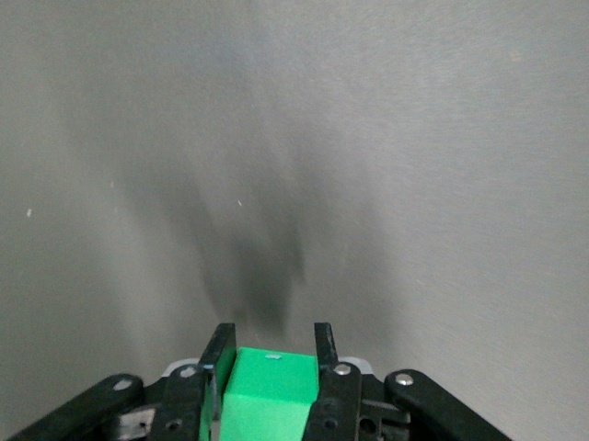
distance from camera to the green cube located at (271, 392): 0.13m
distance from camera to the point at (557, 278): 0.17m
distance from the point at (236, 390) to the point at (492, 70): 0.17m
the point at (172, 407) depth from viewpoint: 0.09m
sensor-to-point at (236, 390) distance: 0.13m
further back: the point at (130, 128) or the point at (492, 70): the point at (130, 128)
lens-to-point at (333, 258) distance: 0.18m
